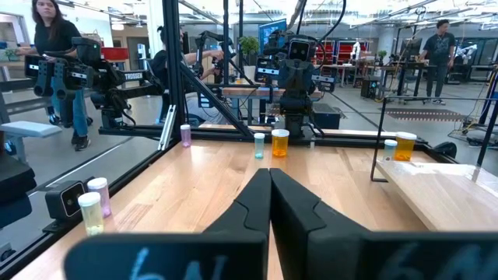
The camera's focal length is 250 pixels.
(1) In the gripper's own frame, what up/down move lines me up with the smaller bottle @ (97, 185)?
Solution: down: 153 mm
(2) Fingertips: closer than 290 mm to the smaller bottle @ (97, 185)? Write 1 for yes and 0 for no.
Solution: 0
